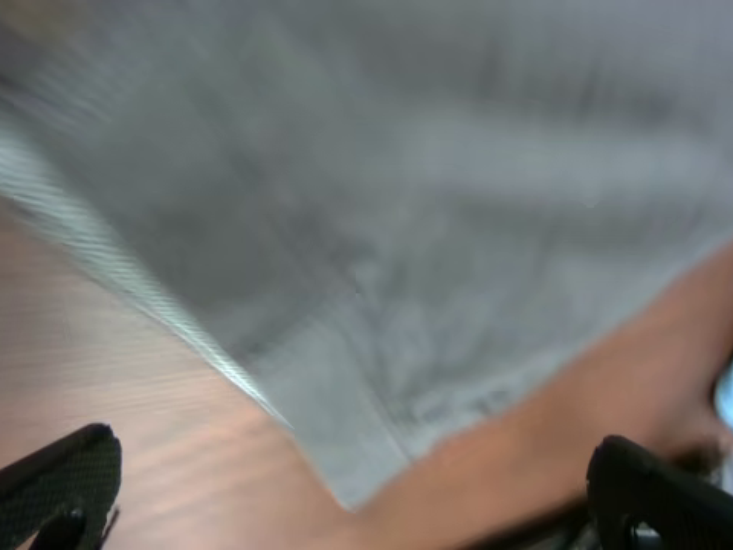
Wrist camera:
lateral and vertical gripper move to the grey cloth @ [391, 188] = right: 1.2 centimetres and up: 2.3 centimetres
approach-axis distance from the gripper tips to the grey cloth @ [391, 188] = 9.9 centimetres
